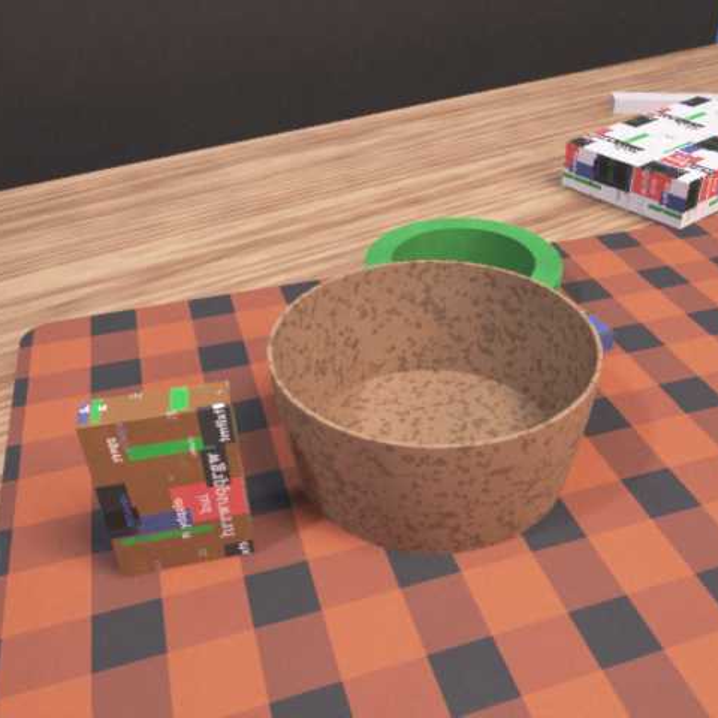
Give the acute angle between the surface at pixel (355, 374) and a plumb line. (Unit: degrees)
9°
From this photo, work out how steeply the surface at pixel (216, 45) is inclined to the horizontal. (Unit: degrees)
90°
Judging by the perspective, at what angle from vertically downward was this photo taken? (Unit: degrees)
55°
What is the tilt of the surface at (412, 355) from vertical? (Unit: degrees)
9°
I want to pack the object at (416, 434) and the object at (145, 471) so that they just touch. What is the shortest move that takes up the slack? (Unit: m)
0.017 m
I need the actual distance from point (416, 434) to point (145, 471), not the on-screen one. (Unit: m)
0.118 m
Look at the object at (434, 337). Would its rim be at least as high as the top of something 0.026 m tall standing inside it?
yes
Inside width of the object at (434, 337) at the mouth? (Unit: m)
0.120 m
